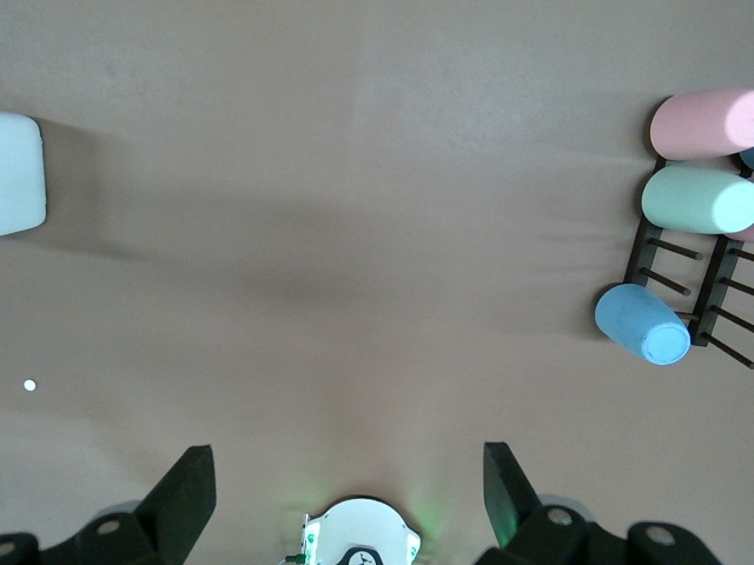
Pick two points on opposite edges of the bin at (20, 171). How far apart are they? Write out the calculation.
Physical size ≈ 13.8 cm
Edge pixels: (23, 115), (23, 231)
Apparent size = 231 - 115 = 116 px
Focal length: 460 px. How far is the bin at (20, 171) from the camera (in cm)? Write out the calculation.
Depth = focal length * physical size / apparent size = 460 * 13.8 / 116 = 54.7 cm
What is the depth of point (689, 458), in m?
0.688
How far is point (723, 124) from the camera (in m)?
0.443
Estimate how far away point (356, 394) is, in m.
0.676
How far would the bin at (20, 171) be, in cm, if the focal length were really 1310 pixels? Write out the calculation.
Depth = focal length * physical size / apparent size = 1310 * 13.8 / 116 = 155.8 cm
